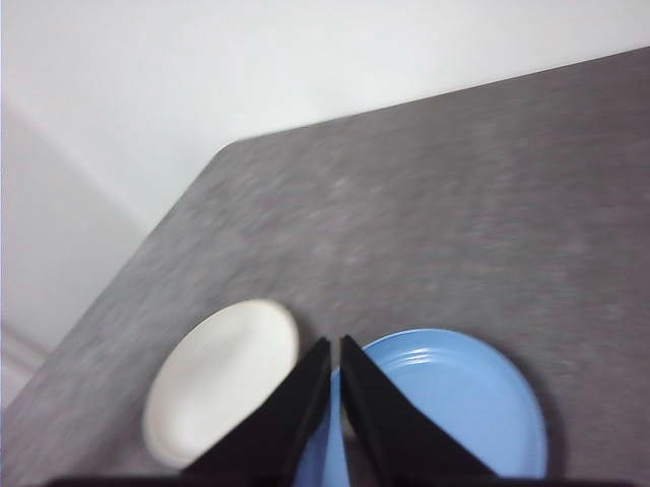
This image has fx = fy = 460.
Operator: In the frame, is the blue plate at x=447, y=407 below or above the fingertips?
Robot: In the frame, the blue plate at x=447, y=407 is below the fingertips.
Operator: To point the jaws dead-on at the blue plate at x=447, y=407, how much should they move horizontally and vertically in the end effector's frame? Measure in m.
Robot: Move the gripper 0.096 meters to the right and 0.200 meters down.
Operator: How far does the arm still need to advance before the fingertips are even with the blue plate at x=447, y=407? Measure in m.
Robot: 0.208 meters in the pointing direction.
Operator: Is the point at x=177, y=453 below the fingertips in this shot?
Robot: Yes.
